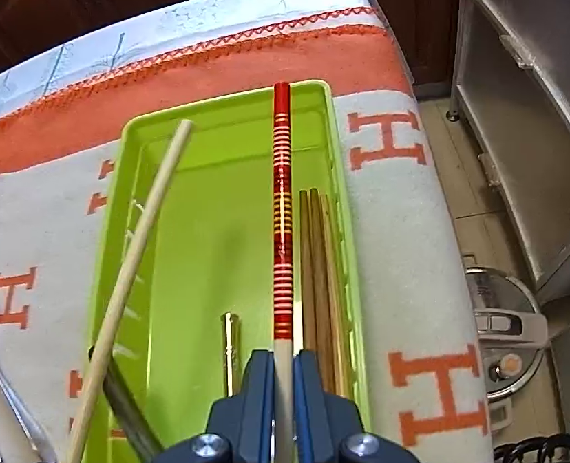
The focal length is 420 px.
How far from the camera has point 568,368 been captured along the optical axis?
601 millimetres

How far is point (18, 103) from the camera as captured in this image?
0.37m

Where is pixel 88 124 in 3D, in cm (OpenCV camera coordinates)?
(-16.1, -8.9, 31.1)

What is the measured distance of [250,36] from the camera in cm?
32.6

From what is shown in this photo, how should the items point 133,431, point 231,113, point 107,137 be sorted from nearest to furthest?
point 133,431 < point 231,113 < point 107,137

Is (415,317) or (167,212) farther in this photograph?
(167,212)

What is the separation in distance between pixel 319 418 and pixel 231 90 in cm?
25.5

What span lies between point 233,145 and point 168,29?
0.679 feet

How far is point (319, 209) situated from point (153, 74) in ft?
0.67

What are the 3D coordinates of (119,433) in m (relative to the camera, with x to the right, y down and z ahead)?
(-0.075, 0.091, 0.164)

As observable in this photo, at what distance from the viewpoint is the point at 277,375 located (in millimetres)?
114

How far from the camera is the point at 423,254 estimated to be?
0.21 meters

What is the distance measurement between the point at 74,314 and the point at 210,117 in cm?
14.2

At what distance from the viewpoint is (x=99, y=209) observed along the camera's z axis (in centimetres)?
26.3

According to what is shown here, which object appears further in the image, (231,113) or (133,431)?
(231,113)

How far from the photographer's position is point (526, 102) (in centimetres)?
63.9

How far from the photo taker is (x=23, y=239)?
0.878 ft

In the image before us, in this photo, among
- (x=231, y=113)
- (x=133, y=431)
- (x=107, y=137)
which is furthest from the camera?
(x=107, y=137)

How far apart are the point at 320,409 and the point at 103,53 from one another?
40.9cm

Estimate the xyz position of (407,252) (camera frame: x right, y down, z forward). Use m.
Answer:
(0.062, 0.010, 0.208)

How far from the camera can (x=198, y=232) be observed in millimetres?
235

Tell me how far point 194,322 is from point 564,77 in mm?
583
